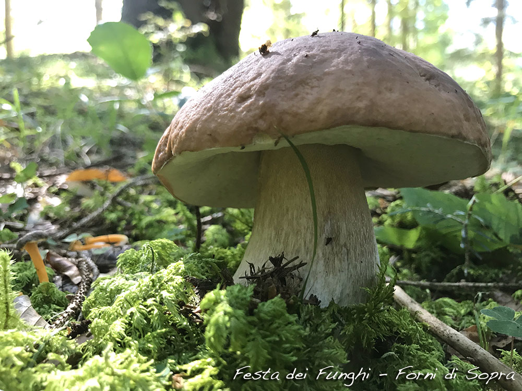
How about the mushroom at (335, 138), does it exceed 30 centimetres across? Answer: no
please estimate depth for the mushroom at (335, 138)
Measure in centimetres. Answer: 18.6
